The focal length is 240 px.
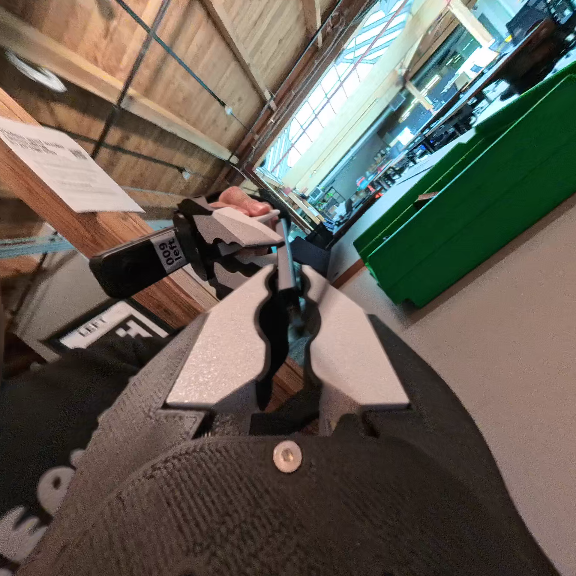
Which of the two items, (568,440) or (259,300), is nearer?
(259,300)

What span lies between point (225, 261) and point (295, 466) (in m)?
0.188

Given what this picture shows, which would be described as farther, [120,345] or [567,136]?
[120,345]

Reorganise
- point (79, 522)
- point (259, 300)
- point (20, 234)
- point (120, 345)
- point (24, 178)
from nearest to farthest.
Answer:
point (79, 522) < point (259, 300) < point (120, 345) < point (24, 178) < point (20, 234)

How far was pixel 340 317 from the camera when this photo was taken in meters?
0.092

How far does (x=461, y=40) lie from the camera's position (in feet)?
15.133

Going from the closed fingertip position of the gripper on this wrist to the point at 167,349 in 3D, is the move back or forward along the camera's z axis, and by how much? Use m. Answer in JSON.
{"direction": "back", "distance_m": 0.074}

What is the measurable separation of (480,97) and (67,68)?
144.73 inches

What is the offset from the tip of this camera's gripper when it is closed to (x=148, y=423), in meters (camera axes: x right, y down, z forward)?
(-0.034, 0.048, -0.094)

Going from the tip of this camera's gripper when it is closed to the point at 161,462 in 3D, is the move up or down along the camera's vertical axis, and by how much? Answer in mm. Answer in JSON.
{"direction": "down", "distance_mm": 50}

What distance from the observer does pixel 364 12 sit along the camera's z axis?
13.372 feet

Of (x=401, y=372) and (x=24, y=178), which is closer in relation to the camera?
(x=401, y=372)

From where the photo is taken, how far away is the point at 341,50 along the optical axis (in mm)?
4367

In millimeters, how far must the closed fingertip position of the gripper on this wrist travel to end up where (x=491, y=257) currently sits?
279

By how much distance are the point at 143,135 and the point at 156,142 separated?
0.861 feet

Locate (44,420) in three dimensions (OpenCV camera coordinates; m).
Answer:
(-0.260, 0.142, 0.259)

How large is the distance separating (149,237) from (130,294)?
5.9 cm

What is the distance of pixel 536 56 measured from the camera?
2.344 metres

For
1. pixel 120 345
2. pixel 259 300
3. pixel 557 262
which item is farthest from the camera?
pixel 120 345

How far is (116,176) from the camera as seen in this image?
3280 mm

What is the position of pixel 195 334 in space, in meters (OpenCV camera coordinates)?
(-0.032, 0.016, 0.084)

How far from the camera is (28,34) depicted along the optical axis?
5.147 ft

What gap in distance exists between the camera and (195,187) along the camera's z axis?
16.116ft

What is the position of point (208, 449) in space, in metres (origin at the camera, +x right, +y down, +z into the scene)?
(-0.017, 0.034, 0.050)

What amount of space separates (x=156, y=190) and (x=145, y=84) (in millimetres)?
1717

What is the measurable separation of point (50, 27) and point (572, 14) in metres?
5.534

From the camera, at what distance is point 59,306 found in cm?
319.1
